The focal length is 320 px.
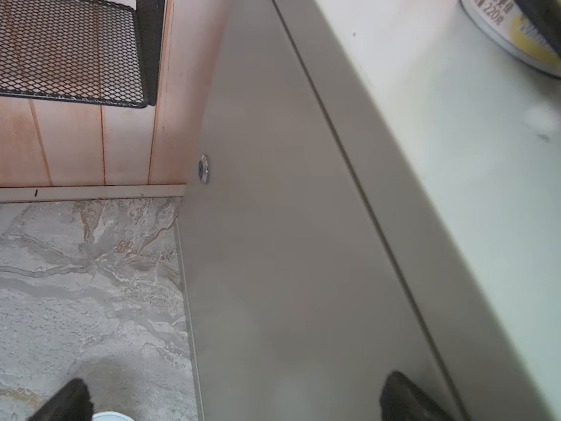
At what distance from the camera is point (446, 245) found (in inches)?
3.47

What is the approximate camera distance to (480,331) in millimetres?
82

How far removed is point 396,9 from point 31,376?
0.41 meters

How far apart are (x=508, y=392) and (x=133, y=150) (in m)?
0.45

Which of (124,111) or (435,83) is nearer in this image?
(435,83)

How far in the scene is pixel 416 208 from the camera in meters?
0.10

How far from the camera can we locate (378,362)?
111 mm

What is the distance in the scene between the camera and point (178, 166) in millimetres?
476

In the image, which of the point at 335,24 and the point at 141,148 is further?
the point at 141,148

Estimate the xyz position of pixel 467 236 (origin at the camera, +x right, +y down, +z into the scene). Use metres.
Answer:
(0.047, 0.006, 0.090)

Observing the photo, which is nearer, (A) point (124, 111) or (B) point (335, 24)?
(B) point (335, 24)

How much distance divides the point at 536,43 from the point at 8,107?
448 millimetres

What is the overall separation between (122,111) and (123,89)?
0.21 metres

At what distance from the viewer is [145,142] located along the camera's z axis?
1.378ft

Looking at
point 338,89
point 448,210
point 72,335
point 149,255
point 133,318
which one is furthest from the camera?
point 149,255

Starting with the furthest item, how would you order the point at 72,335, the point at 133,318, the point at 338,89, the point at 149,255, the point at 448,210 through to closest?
the point at 149,255
the point at 133,318
the point at 72,335
the point at 338,89
the point at 448,210

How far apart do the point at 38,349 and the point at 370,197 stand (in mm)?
374

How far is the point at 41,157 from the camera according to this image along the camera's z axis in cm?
37.5

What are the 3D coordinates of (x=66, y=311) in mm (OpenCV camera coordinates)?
(-245, 108, 331)

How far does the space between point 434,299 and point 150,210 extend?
417 millimetres

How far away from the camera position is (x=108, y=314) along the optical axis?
349 mm

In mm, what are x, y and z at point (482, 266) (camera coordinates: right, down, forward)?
(49, 13, 86)

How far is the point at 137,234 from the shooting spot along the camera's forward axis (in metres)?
0.41
